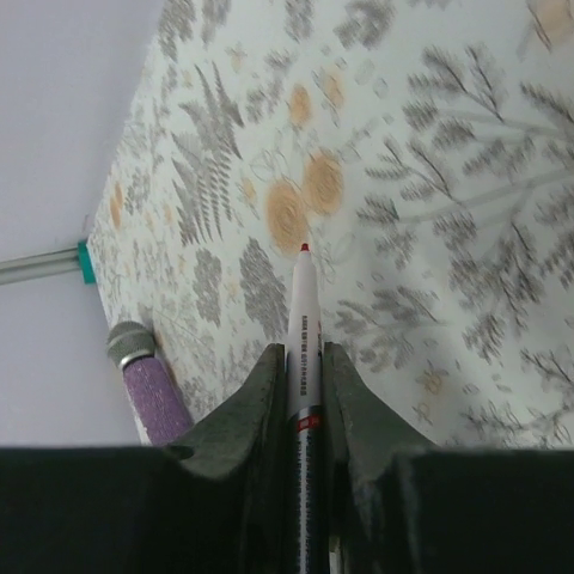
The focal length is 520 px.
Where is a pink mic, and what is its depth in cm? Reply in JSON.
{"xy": [153, 395], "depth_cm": 50.6}
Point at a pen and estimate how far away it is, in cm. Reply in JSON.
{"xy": [309, 526], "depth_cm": 8.8}
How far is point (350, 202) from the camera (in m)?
0.224
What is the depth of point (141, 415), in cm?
50.7
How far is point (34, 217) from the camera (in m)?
0.653
